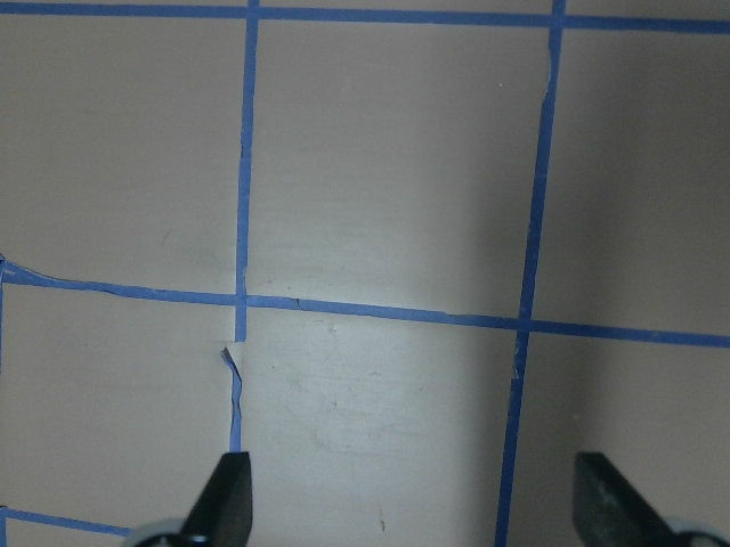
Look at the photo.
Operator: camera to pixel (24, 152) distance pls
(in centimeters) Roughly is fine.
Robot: Approximately 47 centimetres.
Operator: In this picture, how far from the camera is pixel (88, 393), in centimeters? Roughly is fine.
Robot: Approximately 49 centimetres.
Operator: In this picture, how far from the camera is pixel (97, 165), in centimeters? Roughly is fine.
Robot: Approximately 47 centimetres.
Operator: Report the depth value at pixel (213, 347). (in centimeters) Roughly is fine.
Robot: Approximately 47 centimetres.
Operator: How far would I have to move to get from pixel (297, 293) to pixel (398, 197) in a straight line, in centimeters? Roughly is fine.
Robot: Approximately 12 centimetres.
